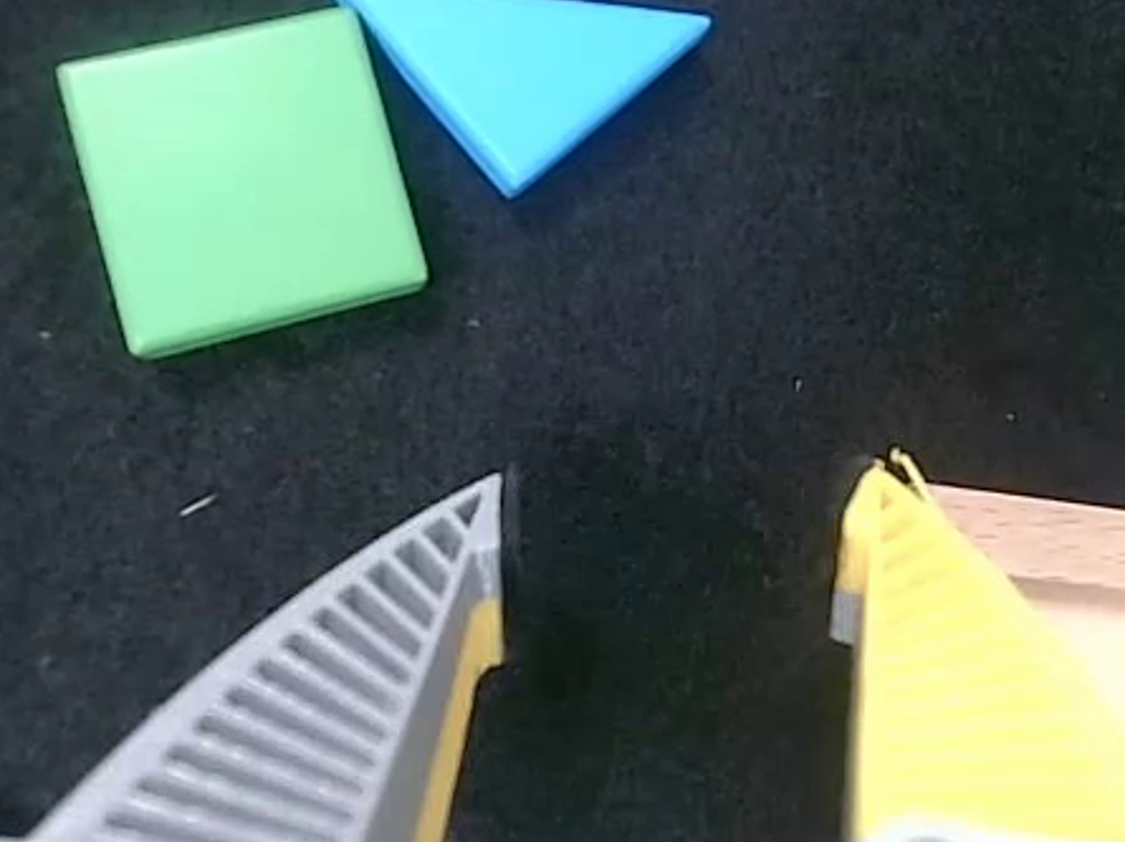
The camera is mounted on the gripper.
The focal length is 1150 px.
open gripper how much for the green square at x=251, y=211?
approx. 36 mm
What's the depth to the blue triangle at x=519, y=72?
approx. 147 mm
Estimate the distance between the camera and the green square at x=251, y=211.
approx. 139 mm
